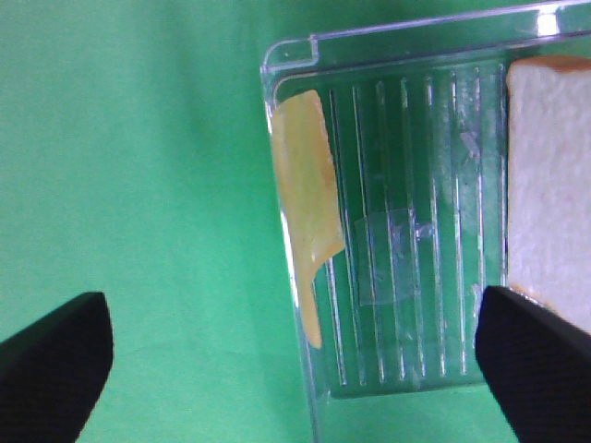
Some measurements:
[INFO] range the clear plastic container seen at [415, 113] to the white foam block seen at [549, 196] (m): 0.068
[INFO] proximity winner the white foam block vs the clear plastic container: white foam block
